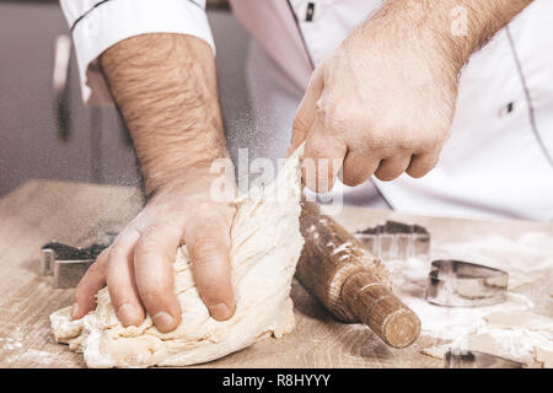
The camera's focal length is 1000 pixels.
Q: Does the wooden rolling pin measure less than 4 cm from side to side? Return a boolean.
A: false
Q: What is the maximum extent of the metal cookie cutter @ (465, 284)?
A: About 8.2 cm.
Q: Find the distance between the metal cookie cutter @ (465, 284) and the camera.
A: About 103.2 cm.
